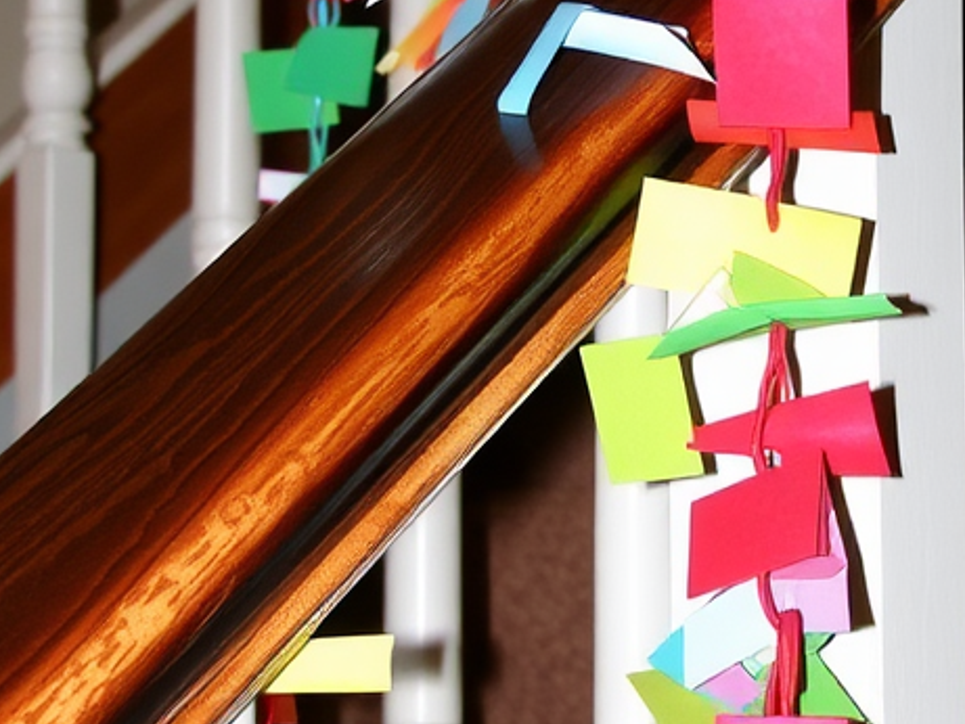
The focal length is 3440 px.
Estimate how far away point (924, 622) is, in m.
1.201
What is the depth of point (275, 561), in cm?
98.3
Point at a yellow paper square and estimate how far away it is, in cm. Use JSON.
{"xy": [733, 227], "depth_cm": 111.2}
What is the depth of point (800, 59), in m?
1.104
